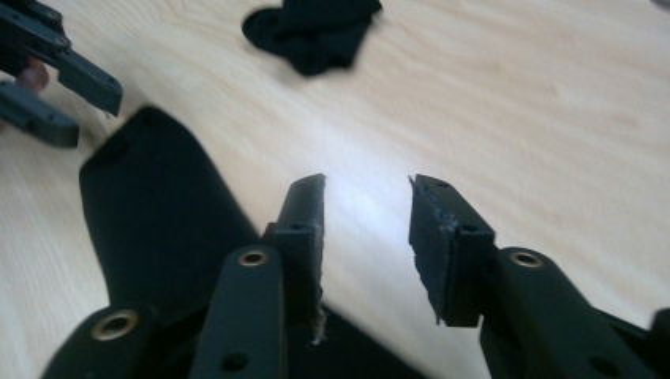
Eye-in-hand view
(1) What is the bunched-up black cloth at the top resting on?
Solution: A light wood surface
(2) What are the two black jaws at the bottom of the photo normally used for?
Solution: They are used for gripping and picking up objects.
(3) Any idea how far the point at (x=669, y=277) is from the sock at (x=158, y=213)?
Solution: 10.5 inches
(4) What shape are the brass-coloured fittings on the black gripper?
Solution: They are round, like small rings.
